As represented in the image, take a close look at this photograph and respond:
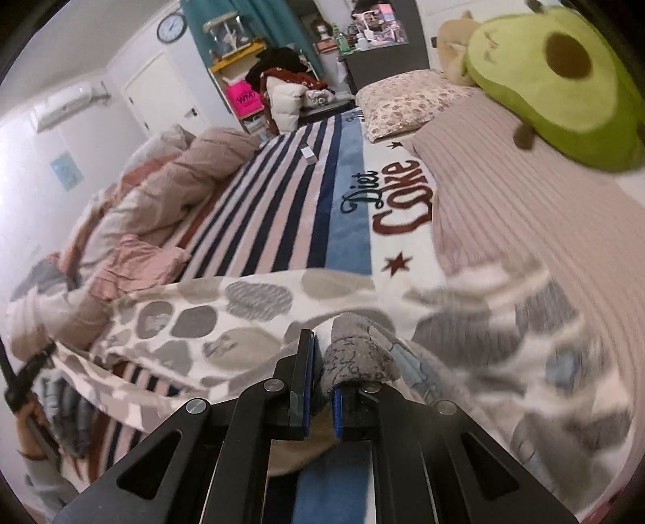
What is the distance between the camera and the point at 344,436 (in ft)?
0.215

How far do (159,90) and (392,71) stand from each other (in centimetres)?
294.4

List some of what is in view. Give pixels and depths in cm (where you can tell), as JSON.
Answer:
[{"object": "green avocado plush", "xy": [556, 81]}, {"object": "patterned pillow", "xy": [407, 101], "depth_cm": 52.8}, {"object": "pants", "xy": [242, 306], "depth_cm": 35.4}]

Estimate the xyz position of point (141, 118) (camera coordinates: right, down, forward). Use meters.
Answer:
(-2.387, -2.120, 2.244)

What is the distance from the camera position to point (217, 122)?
244.1cm

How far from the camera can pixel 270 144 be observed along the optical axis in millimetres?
981

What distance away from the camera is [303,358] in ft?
0.322

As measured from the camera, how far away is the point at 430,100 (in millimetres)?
496

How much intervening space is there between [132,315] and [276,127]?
1696 mm

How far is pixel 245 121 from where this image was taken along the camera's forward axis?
2.272 m

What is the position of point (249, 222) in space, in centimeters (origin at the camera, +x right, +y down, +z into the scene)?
(-15.7, -12.0, 55.5)

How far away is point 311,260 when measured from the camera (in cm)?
38.0

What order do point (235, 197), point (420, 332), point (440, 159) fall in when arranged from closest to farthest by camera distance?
point (420, 332), point (440, 159), point (235, 197)

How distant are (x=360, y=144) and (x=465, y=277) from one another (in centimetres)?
55.7

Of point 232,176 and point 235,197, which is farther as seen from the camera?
point 232,176

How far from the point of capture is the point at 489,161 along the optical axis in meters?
0.249

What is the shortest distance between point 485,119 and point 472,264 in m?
0.287

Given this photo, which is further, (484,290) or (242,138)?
(242,138)
